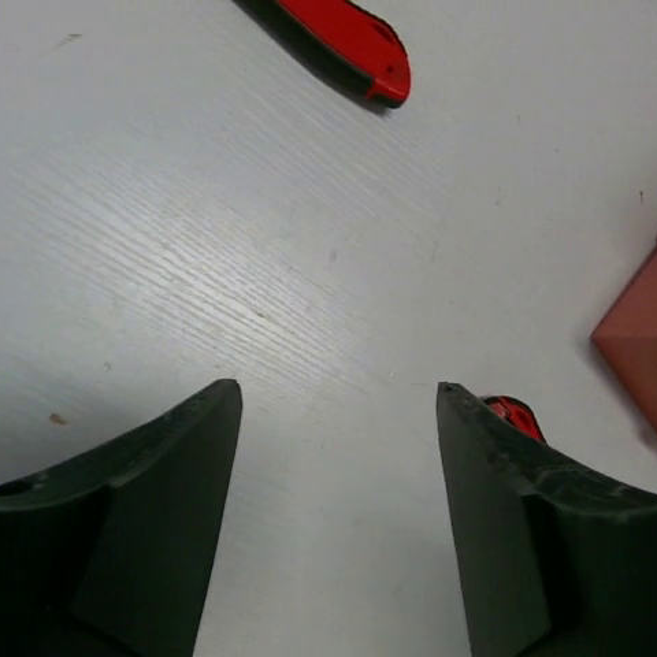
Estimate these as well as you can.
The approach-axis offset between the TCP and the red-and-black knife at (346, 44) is 20.4 centimeters.
